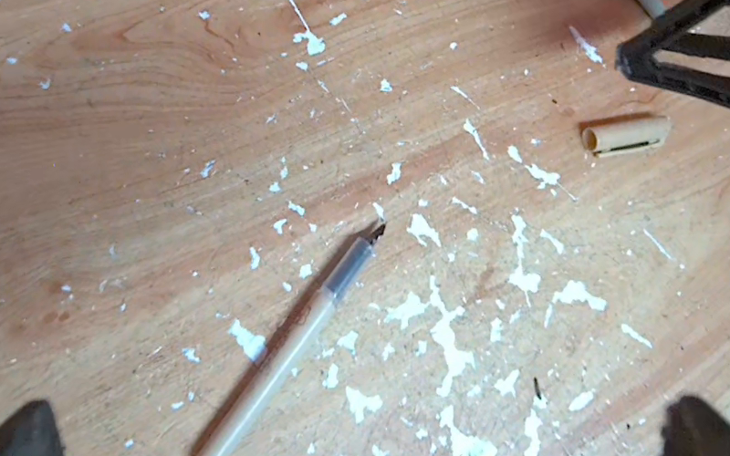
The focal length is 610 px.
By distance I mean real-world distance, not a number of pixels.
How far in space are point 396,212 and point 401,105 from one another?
5.5cm

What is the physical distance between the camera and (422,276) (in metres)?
0.315

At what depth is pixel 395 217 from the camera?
315 mm

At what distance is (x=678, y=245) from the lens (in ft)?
1.197

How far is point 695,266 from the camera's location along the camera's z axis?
36.6 cm

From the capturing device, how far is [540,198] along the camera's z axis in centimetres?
34.3

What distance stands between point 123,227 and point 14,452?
0.192 metres

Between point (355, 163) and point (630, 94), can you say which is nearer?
point (355, 163)

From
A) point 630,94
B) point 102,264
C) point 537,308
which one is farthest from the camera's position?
point 630,94

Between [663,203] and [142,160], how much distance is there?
29.0 centimetres

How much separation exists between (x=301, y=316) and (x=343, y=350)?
2.6 centimetres

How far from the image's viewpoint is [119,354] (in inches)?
10.60

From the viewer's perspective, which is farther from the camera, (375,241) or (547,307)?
(547,307)

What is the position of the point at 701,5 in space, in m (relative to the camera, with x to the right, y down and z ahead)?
(0.145, -0.089, 0.253)

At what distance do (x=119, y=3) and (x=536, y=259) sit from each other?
0.807 ft

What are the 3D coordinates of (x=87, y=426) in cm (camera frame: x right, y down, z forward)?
(-10.9, 7.0, 26.3)

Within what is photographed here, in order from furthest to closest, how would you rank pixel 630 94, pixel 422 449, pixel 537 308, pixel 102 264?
pixel 630 94 > pixel 537 308 > pixel 422 449 > pixel 102 264

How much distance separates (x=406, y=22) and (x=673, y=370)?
224 mm

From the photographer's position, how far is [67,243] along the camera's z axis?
268 mm

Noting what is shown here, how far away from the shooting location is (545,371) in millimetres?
327

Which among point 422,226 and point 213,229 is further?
point 422,226

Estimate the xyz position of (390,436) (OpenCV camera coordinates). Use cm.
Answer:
(1.1, 8.2, 29.9)

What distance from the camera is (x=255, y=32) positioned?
0.307 m
